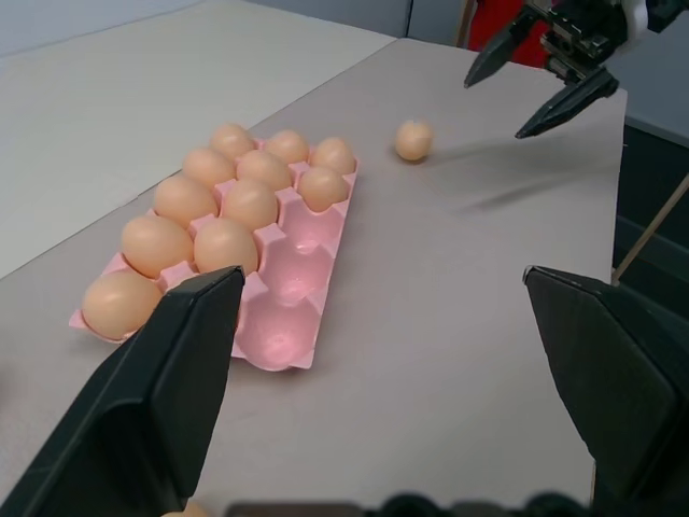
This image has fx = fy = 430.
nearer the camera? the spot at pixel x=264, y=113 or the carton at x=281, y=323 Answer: The carton at x=281, y=323.
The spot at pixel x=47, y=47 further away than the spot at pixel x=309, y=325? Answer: Yes.
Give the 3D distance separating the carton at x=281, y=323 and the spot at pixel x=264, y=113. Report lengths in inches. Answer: About 12.8 inches.
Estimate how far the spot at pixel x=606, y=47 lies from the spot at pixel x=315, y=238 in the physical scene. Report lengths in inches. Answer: About 10.0 inches.
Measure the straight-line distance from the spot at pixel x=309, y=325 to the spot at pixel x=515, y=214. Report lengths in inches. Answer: About 8.9 inches.
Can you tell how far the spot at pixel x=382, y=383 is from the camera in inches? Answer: About 9.6 inches.
